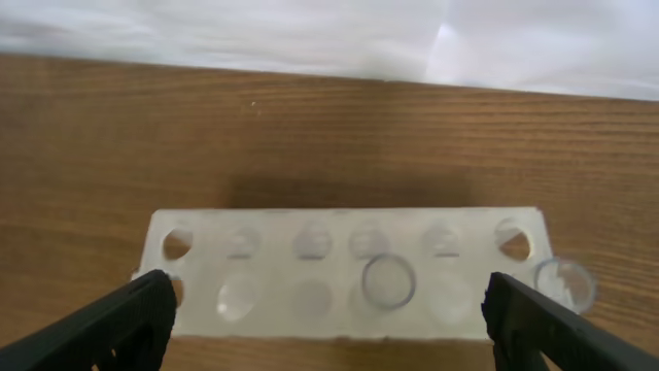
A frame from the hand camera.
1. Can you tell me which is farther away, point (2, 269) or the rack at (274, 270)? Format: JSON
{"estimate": "point (2, 269)"}
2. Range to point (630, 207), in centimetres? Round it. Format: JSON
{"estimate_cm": 24}
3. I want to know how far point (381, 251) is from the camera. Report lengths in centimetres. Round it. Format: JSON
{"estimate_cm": 15}
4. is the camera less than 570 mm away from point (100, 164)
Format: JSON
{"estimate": true}
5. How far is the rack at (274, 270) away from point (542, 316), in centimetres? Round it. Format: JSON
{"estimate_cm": 10}
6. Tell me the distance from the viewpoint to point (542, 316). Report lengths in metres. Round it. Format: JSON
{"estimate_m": 0.07}
